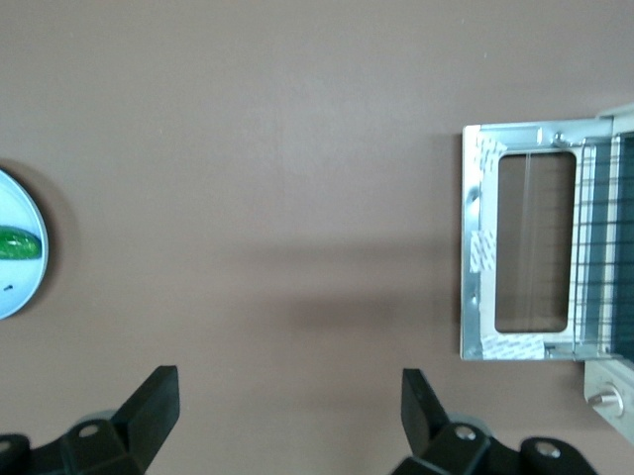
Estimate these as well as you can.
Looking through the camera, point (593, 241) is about 0.449 metres away.
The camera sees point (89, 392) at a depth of 0.559 metres.
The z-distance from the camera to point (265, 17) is 0.472 metres.
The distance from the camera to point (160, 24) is 0.479 metres.
